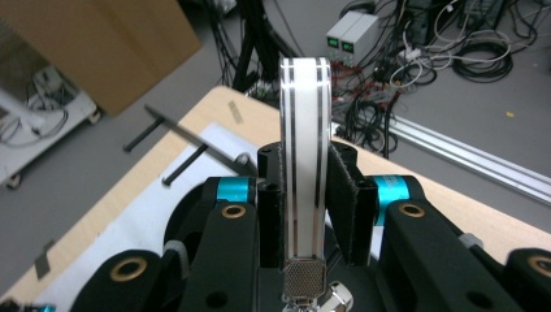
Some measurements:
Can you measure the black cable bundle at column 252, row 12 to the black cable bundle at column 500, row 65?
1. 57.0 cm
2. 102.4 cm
2
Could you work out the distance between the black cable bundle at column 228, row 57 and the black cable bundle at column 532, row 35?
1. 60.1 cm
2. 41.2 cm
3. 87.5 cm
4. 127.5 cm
4
